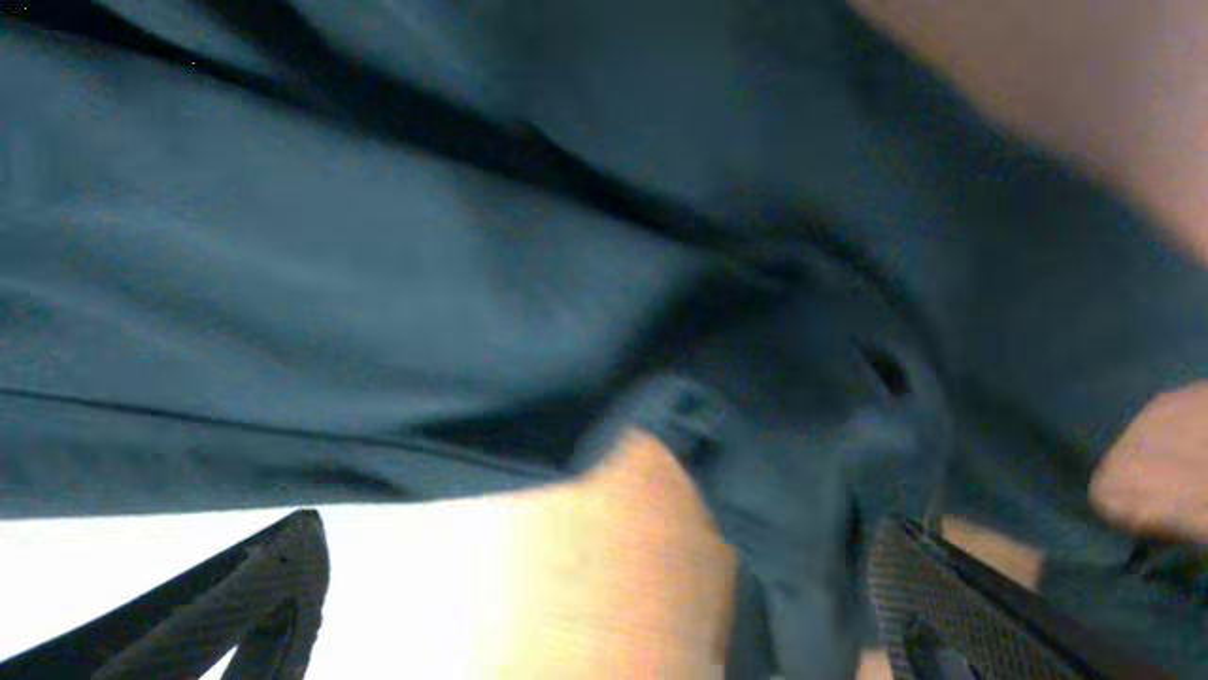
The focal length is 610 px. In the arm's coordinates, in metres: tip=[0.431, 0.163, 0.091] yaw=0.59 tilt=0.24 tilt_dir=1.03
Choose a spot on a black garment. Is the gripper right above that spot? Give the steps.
Black garment: at (387, 218)
Going straight down, the gripper lands at: (530, 349)
Error right in the picture ≈ -0.037 m
Error up in the picture ≈ 0.042 m
Picture right, in the arm's axes = (cos(yaw), sin(yaw)) = (cos(0.59), sin(0.59)) = (0.831, 0.556)
Picture up, in the arm's axes = (-sin(yaw), cos(yaw)) = (-0.556, 0.831)
Move = error right · picture right + error up · picture up = -0.037 · (0.831, 0.556) + 0.042 · (-0.556, 0.831) = (-0.054, 0.014) m
New position = tip + move = (0.431, 0.163) + (-0.054, 0.014) = (0.377, 0.177) m
Length of the move = √((-0.054)² + 0.014²) = 0.056 m
Lined up (within 0.02 m)? 0.056 ≥ 0.02, so no
